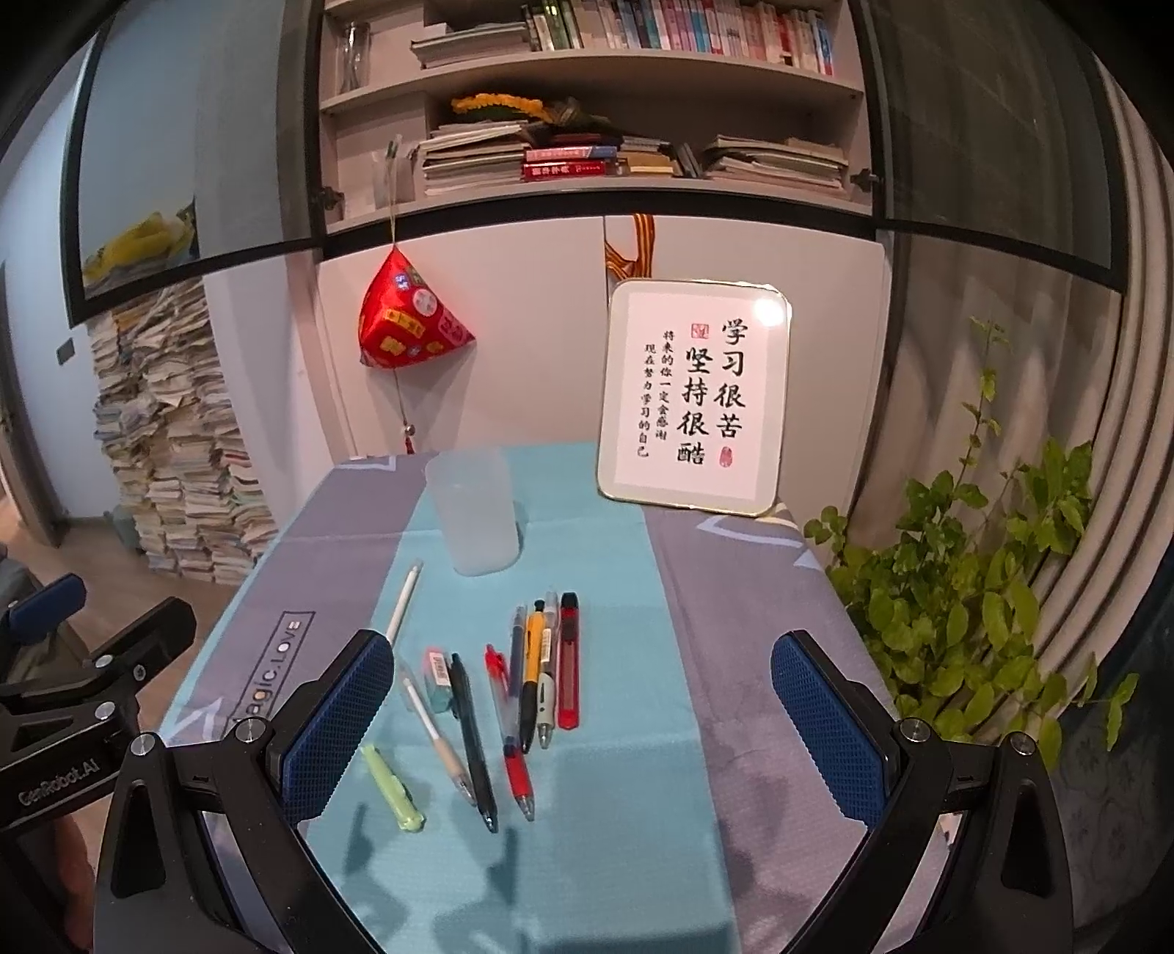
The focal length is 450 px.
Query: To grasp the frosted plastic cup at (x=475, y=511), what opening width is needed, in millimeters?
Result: ~67 mm
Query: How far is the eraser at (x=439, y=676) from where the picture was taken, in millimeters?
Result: ~281 mm
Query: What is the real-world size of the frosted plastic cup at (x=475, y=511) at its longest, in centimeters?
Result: ~11.3 cm
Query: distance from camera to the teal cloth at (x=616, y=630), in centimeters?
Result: ~33.6 cm
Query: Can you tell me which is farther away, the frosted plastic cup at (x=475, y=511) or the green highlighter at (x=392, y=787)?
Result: the frosted plastic cup
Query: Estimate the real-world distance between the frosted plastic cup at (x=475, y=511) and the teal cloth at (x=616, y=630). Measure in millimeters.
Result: ~147 mm
